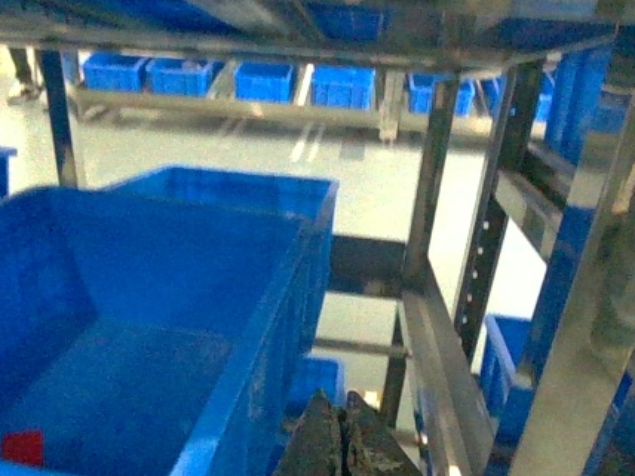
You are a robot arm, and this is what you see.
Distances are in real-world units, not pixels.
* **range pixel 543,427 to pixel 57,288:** 58.0 cm
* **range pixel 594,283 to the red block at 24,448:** 42.1 cm
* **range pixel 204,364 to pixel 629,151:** 50.2 cm
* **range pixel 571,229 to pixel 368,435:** 23.3 cm
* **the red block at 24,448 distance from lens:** 44.5 cm
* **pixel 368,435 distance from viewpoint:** 8.5 cm
